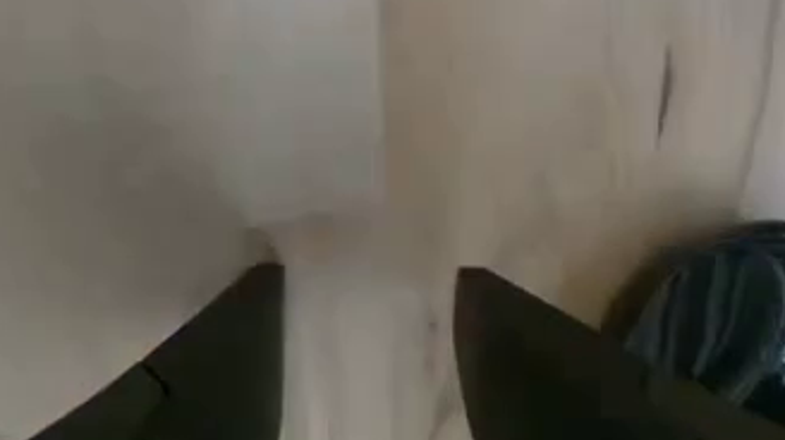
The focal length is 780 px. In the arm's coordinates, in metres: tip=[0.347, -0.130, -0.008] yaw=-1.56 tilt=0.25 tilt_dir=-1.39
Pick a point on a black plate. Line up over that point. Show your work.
Black plate: pixel (743, 326)
Going straight down, the gripper lands at: (375, 298)
Gap right in the picture ~ 0.055 m
Gap up in the picture ~ -0.007 m
Picture right, in the arm's axes = (cos(yaw), sin(yaw)) = (cos(-1.56), sin(-1.56)) = (0.011, -1.000)
Picture up, in the arm's axes = (-sin(yaw), cos(yaw)) = (1.000, 0.011)
Move = gap right * picture right + gap up * picture up = 0.055 * (0.011, -1.000) + (-0.007) * (1.000, 0.011) = (-0.006, -0.055) m
Goal = tip + move = (0.347, -0.130) + (-0.006, -0.055) = (0.341, -0.185) m
Length of the move = sqrt((-0.006)**2 + (-0.055)**2) = 0.055 m
Lined up already (within 0.02 m)? 0.055 >= 0.02, so no
